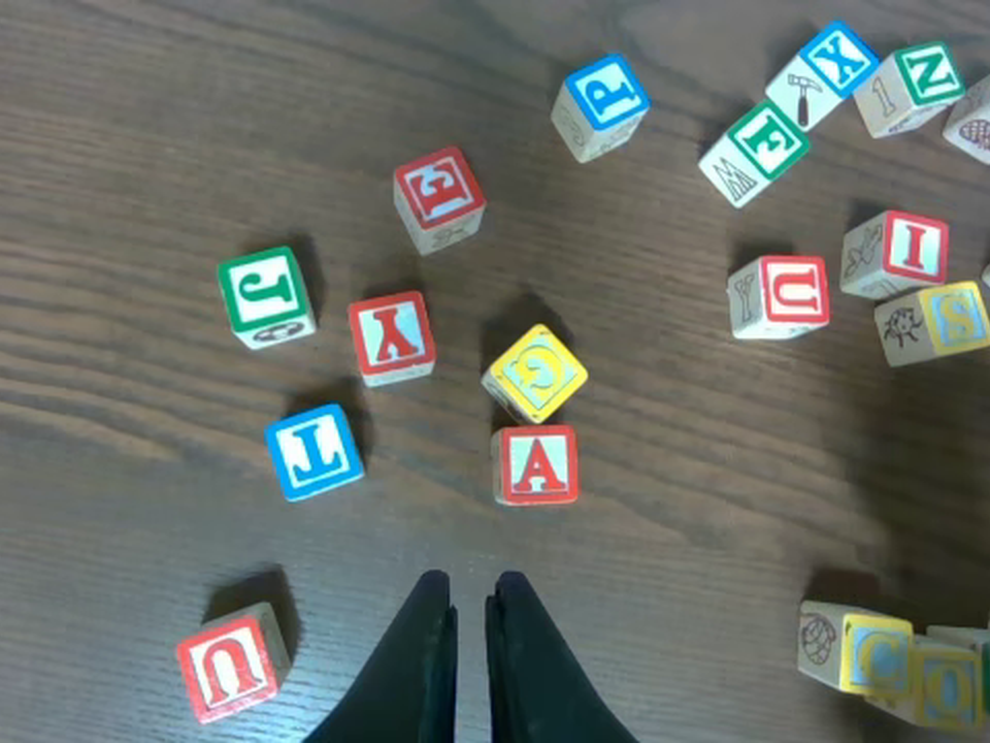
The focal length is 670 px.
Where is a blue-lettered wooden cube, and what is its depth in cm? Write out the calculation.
Pixel: (601, 104)
Edge pixels: (559, 132), (640, 82)
Span in pixels = sqrt((640 - 559)^2 + (132 - 82)^2) = 95 px
Physical span: about 4.1 cm
Depth = focal length * physical span / span in pixels = 670 * 4.1 / 95 = 28.9 cm
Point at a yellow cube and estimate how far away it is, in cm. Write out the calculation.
Pixel: (533, 378)
Edge pixels: (505, 406), (564, 347)
Span in pixels = sqrt((564 - 505)^2 + (406 - 347)^2) = 83 px
Physical span: about 3.3 cm
Depth = focal length * physical span / span in pixels = 670 * 3.3 / 83 = 26.6 cm
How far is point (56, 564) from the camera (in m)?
0.268
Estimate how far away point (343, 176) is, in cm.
30.7
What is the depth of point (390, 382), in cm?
29.3
